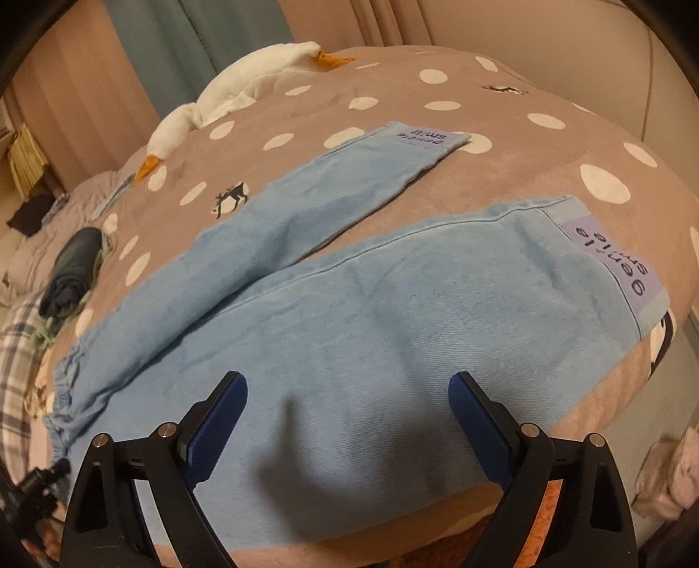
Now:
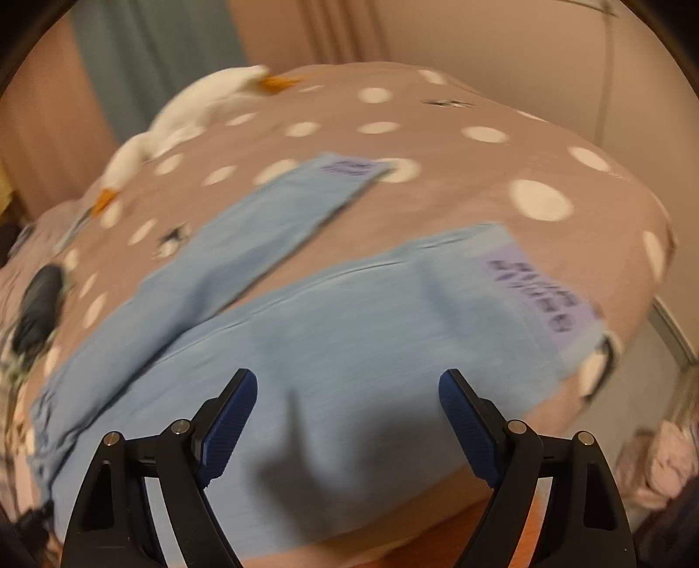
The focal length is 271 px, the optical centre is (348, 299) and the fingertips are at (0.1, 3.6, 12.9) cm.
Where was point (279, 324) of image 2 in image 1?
[378, 270]
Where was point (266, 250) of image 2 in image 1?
[354, 201]
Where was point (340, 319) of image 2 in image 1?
[447, 265]
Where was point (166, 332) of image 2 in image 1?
[237, 278]
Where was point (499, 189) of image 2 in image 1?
[568, 169]
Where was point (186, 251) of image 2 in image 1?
[255, 203]
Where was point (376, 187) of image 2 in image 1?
[455, 155]
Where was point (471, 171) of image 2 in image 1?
[540, 151]
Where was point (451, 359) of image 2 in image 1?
[551, 307]
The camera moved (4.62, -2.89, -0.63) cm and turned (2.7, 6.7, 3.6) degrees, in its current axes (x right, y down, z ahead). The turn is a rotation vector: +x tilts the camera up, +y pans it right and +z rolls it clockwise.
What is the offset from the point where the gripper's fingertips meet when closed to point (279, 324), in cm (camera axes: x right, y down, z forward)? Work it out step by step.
Match in image 1: (378, 270)
Lens distortion: small
With the camera's turn undone = (378, 270) rotated by (-2.7, -6.7, -3.6) degrees = (345, 282)
Parallax in x = 345 - 279 = 66 px
Pixels from centre = 345 - 348 = -3 px
Depth = (focal length * move right - pixels from centre * move ahead) / parallax = (271 * 4.62 - (-3) * (-0.63)) / 66 = (1252.02 - 1.89) / 66 = 1250.13 / 66 = 18.9 cm
Right of the camera = (x - centre x) * depth / focal length = (279 - 348) * 18.9 / 271 = -4.8 cm
Down from the camera = (y - centre y) * depth / focal length = (324 - 299) * 18.9 / 271 = 1.7 cm
Offset = (right, down, depth) - fingertips = (-4.8, 1.7, 18.9) - (0.1, 3.6, 12.9) = (-4.9, -1.9, 6.0) cm
Between the fingers? no
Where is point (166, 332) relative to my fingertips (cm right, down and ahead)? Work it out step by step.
Match in image 1: (237, 278)
Lens distortion: too large to triangulate
Depth by eye: about 19.0 cm
Right of the camera: about -15.4 cm
Down from the camera: about 2.8 cm
Offset = (right, down, depth) - fingertips = (-15.4, 2.8, 19.0) - (0.1, 3.6, 12.9) = (-15.5, -0.8, 6.1) cm
Between the fingers? no
